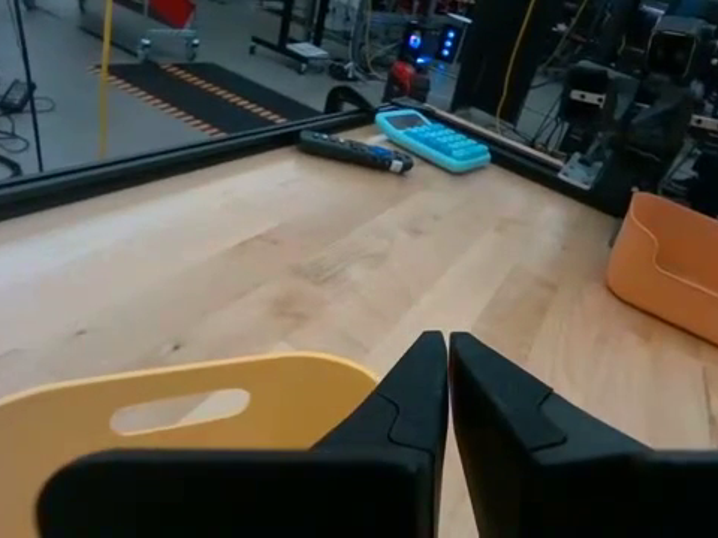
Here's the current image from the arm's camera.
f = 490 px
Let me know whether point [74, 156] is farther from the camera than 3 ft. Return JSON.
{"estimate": true}

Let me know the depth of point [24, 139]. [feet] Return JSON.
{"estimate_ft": 7.6}

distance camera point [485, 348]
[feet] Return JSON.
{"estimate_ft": 0.3}

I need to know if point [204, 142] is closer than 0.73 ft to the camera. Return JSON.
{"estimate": false}

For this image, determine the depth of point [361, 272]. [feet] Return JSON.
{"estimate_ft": 1.3}

